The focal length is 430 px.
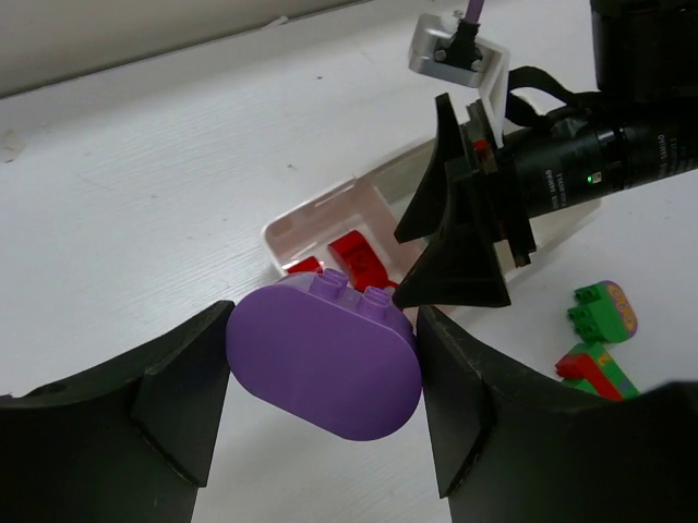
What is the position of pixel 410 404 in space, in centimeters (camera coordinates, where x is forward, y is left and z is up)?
(12.5, -2.0, -4.1)

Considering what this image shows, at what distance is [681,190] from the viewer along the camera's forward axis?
53.6 centimetres

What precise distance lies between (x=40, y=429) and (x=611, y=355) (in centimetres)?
52.7

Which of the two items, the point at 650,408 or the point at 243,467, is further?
the point at 243,467

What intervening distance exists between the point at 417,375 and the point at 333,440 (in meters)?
0.29

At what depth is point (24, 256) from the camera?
37.9 centimetres

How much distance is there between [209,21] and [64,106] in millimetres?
176

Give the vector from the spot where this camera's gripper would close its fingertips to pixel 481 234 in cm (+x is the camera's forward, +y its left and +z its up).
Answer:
(9.1, -8.4, 3.4)

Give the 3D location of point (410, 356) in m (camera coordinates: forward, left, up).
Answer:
(0.124, -0.020, -0.026)

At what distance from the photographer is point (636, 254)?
19.59 inches

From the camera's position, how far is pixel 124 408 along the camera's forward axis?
0.07m

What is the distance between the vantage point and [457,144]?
0.30 m

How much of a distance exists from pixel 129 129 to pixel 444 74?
337 mm

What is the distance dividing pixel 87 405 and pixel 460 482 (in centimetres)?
7.5

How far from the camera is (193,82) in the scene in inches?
17.81

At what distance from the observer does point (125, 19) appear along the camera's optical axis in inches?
16.31

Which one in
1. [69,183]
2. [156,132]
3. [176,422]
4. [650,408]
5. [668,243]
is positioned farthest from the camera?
[668,243]

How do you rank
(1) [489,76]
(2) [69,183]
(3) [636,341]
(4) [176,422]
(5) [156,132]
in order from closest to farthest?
1. (4) [176,422]
2. (1) [489,76]
3. (2) [69,183]
4. (5) [156,132]
5. (3) [636,341]

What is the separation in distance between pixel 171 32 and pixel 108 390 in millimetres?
486

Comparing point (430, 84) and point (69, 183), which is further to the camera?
point (430, 84)

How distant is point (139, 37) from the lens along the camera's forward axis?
17.27 inches

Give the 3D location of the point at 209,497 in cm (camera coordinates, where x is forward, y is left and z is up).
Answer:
(35.7, 11.0, -19.5)

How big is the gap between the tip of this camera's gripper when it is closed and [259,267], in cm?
27.5

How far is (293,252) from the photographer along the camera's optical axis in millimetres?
419

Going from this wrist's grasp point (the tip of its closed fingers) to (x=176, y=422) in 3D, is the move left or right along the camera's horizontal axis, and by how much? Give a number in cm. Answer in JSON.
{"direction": "left", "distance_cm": 3.2}

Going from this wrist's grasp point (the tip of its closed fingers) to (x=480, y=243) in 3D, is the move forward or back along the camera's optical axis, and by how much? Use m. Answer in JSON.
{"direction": "forward", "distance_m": 0.098}

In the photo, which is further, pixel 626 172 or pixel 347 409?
pixel 626 172
